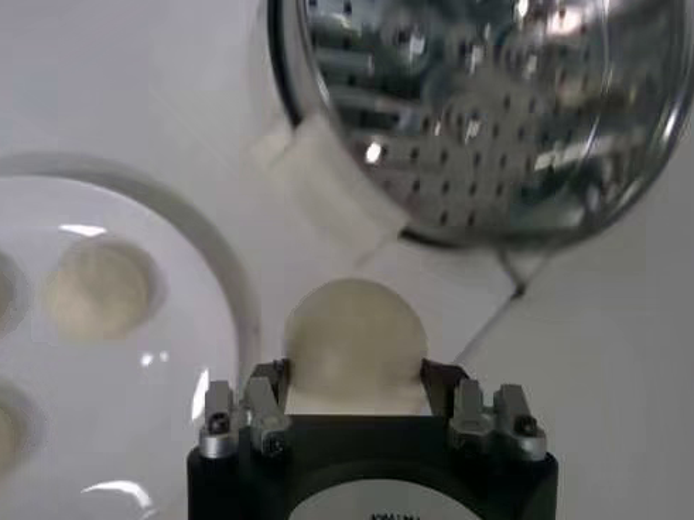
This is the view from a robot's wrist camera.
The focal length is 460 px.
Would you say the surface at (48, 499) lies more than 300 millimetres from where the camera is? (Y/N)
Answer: Y
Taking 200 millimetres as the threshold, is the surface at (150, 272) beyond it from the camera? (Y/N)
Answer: Y
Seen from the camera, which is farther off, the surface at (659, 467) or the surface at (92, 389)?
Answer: the surface at (659, 467)
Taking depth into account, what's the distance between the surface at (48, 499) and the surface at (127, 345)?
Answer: around 153 millimetres
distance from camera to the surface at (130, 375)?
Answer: around 420 millimetres
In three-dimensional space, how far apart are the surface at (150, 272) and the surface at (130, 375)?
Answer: around 98 millimetres
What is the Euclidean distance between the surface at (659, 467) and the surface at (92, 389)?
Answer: around 696 millimetres
